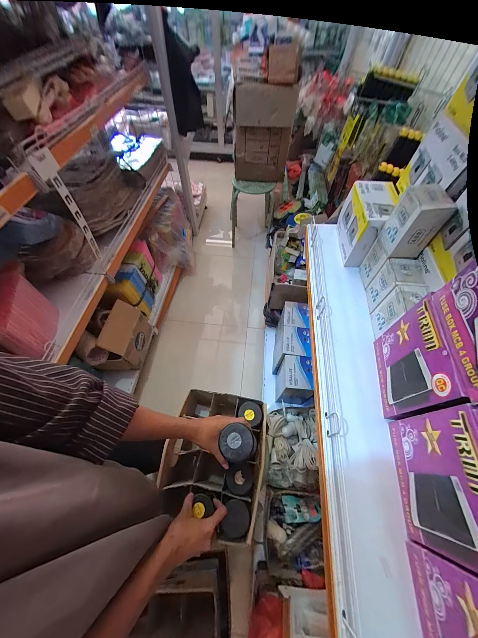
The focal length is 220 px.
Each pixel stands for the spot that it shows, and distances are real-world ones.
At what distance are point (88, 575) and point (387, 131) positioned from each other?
1363 mm

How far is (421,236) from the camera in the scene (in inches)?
16.45

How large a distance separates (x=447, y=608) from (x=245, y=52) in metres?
1.707

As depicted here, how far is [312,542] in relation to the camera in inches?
29.38

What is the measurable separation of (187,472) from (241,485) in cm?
20.1

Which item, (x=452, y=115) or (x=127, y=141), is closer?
(x=452, y=115)

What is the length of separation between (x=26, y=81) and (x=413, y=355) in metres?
1.199

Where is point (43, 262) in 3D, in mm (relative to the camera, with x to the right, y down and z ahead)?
(-686, -199, 779)

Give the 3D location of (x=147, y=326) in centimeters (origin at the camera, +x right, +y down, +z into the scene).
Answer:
(-49.7, 4.1, 121.5)

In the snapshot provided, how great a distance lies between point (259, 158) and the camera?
142.6 centimetres

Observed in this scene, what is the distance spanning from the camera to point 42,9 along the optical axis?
90.0cm

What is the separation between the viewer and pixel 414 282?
0.429m

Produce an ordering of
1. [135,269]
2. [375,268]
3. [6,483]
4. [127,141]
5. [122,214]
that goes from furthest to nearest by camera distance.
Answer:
[127,141] → [135,269] → [122,214] → [375,268] → [6,483]

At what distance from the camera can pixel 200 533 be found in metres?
0.384

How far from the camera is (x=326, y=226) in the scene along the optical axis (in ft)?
2.337

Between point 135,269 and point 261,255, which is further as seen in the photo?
point 261,255

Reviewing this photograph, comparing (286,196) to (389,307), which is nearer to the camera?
(389,307)

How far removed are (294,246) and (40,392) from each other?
1192 millimetres

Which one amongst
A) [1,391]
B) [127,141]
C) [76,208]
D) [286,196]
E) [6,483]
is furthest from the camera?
[286,196]

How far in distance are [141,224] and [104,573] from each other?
1.303m

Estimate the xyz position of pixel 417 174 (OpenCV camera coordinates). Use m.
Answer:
(0.381, -0.309, 0.475)

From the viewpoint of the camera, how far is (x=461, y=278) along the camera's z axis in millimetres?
271

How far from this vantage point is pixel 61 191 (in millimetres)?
672
